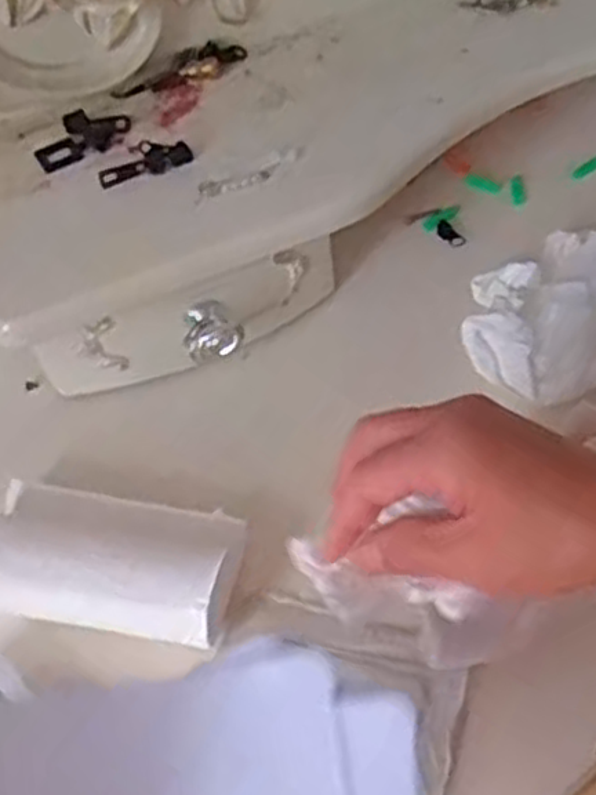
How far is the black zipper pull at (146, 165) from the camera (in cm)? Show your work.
Edge pixels: (97, 175), (191, 149)
Real size ≈ 5.2 cm
Size in pixels = √((191 − 97)² + (175 − 149)²) = 98 px
Focal length ≈ 910 px
Depth = focal length × real size ÷ size in pixels = 910 × 5.2 ÷ 98 = 48.3 cm
